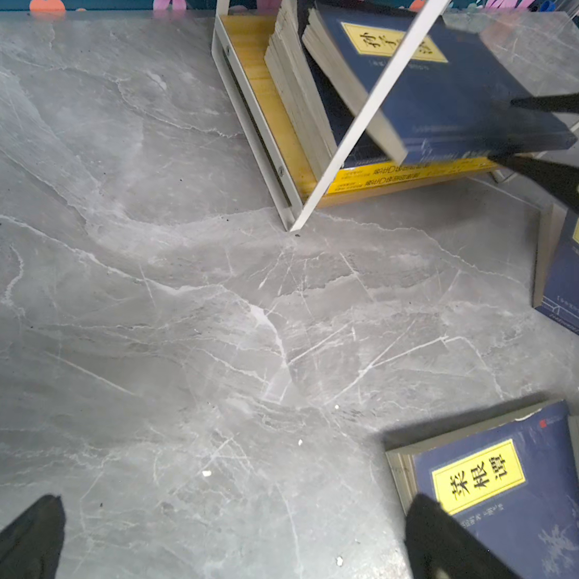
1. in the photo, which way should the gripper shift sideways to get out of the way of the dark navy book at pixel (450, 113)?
Left.
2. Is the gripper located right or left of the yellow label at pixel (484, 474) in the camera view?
Left.
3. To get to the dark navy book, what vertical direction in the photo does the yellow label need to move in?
Up.
